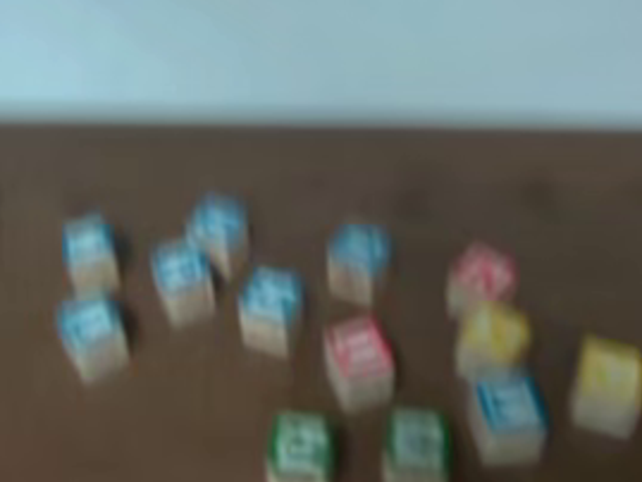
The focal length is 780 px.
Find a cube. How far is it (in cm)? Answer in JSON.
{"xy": [612, 363], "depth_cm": 41.7}
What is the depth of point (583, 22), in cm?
56.4
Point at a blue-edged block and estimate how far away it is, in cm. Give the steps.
Pixel: (507, 394)
Opposite edges: (481, 405), (540, 401)
Size in pixels = sqrt((540 - 481)^2 + (405 - 401)^2) = 59 px
Physical size ≈ 3.1 cm
Distance = focal length * physical size / size in pixels = 780 * 3.1 / 59 = 41.0 cm
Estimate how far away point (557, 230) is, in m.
0.536
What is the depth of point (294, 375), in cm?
45.5
